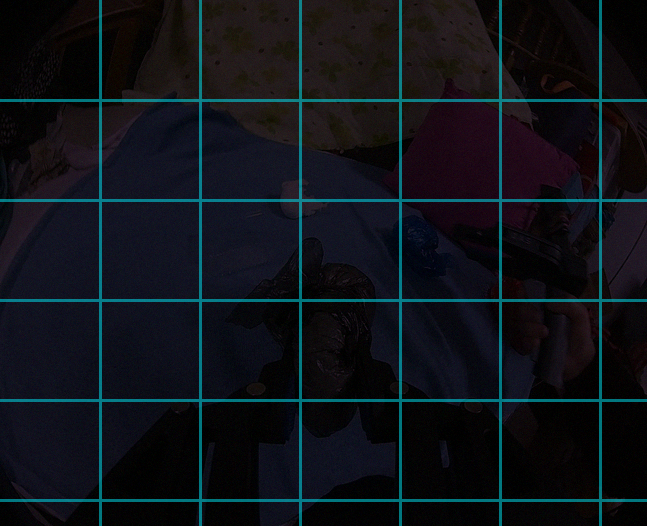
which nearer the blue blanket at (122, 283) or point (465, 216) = The blue blanket at (122, 283)
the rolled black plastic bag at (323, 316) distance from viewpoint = 0.108 m
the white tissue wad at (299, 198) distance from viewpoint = 0.336 m
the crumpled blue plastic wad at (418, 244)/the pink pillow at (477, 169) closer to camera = The crumpled blue plastic wad
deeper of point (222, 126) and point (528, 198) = Point (222, 126)
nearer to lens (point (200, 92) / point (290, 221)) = Point (290, 221)
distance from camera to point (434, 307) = 0.315 m
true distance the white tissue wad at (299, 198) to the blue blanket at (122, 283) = 0.251 m
